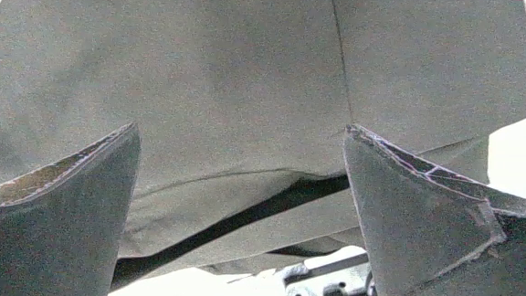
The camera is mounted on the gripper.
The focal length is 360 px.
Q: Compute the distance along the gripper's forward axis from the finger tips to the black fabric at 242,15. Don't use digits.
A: Seven centimetres
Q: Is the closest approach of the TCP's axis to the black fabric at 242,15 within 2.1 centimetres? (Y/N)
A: Y
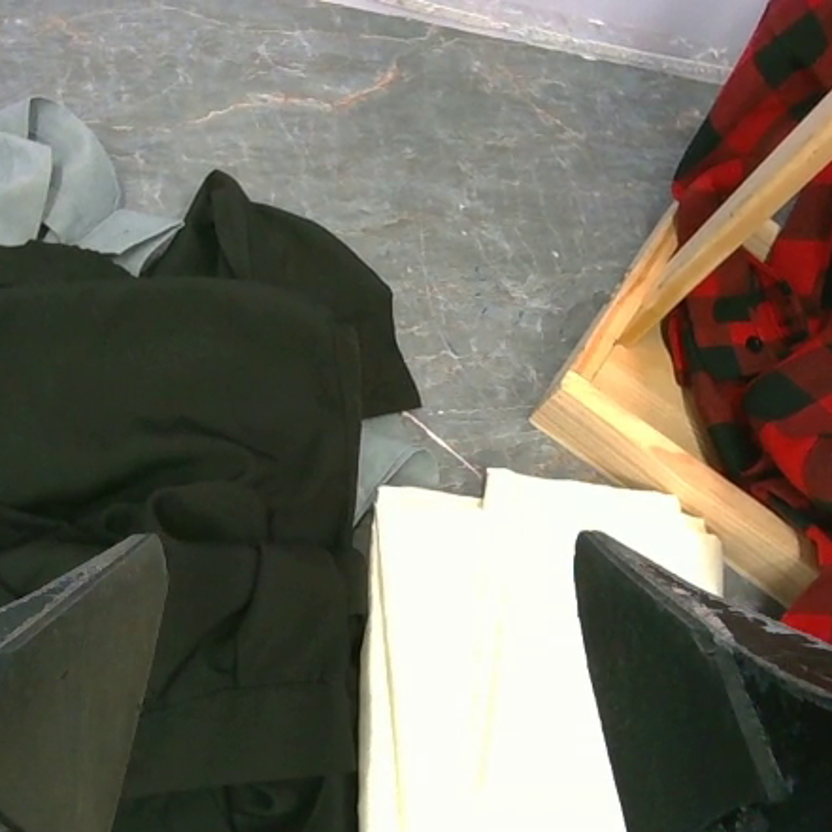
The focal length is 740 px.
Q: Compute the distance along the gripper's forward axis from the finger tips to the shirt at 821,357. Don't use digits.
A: Twenty-four centimetres
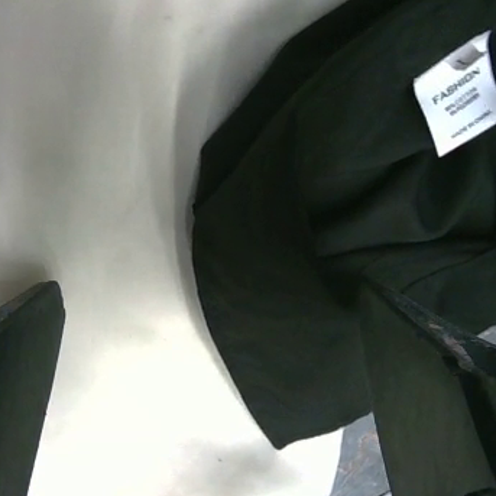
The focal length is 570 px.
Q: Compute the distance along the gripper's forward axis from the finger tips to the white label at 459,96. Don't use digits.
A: Seven centimetres
